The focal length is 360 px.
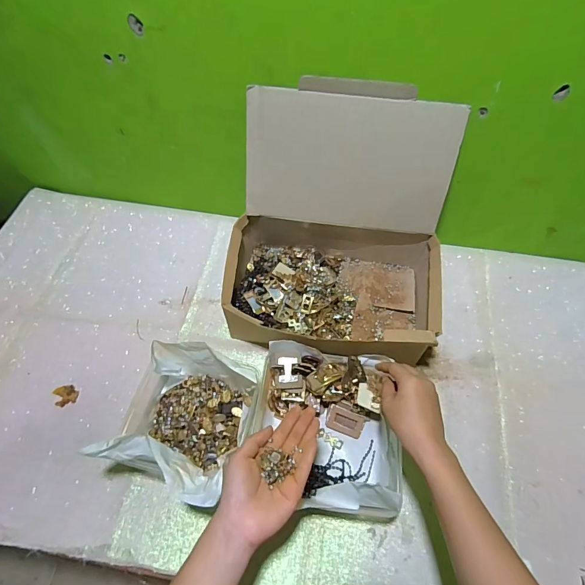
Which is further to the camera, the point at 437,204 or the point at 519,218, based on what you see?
the point at 519,218

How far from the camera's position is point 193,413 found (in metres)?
0.510

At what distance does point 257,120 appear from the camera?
547 mm

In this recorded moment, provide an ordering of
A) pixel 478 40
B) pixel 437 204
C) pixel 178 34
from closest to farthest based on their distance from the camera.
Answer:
1. pixel 478 40
2. pixel 178 34
3. pixel 437 204

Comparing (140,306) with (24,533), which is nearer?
(24,533)

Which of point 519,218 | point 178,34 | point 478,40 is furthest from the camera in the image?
point 519,218

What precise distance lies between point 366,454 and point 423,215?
14.76 inches

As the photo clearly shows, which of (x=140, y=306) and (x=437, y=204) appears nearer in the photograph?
(x=437, y=204)

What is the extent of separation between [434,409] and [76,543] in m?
0.485

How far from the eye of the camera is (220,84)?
0.526 m

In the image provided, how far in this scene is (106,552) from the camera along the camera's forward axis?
1.515 feet

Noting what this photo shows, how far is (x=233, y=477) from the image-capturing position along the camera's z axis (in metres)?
0.367

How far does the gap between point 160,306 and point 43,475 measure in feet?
0.969

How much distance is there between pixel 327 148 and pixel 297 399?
1.260 feet

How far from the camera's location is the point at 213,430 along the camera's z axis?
507 millimetres

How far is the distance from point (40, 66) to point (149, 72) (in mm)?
181

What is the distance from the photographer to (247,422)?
49.5 centimetres

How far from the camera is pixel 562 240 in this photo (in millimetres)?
669

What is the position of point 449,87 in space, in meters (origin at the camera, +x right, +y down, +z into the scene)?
(0.209, -0.272, 0.484)

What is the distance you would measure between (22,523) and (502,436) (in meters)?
0.681

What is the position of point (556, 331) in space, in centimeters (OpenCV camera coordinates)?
(45.5, 6.8, 61.5)

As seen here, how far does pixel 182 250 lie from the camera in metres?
0.715

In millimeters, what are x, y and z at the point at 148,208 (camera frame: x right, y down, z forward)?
(-299, -175, 767)
